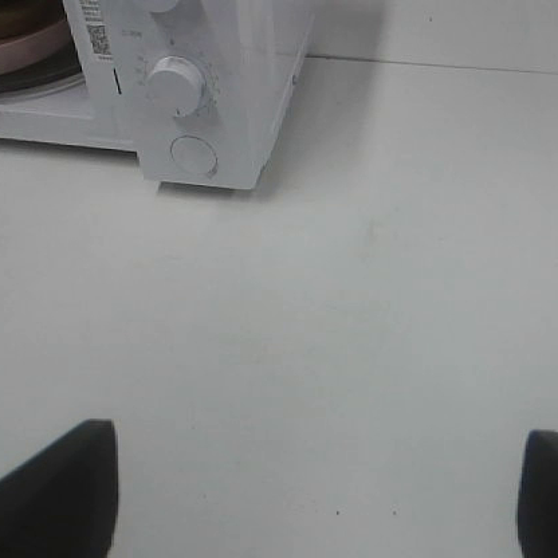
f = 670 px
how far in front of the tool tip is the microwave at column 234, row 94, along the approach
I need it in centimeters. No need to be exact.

39

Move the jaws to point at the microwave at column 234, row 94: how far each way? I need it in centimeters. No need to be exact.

left by 6, up by 4

